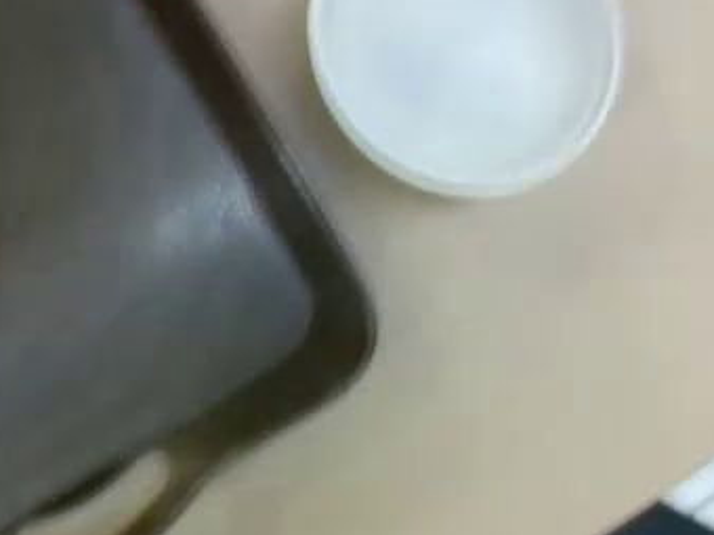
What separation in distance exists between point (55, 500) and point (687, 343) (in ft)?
0.979

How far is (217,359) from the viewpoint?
0.952 ft

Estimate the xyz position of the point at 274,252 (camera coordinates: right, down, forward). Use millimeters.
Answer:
(-31, -6, 287)

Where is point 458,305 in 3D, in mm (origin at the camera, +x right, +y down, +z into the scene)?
(43, 15, 321)

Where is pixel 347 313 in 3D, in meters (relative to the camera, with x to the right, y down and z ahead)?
(-0.003, 0.017, 0.276)

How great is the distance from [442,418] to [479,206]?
0.302 ft

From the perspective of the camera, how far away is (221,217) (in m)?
0.283

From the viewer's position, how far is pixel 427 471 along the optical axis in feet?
1.069

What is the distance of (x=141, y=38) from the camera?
0.879ft

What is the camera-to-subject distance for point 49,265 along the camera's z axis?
27.4cm

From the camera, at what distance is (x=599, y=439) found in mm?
340

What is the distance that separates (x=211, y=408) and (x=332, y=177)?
10.3 centimetres

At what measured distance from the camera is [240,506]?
30.6 centimetres

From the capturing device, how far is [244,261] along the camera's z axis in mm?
286

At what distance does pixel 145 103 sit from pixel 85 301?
7.9cm

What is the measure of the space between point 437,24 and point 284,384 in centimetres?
14.8

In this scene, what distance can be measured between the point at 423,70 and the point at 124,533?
205 mm

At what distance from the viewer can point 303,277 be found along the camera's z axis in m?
0.289
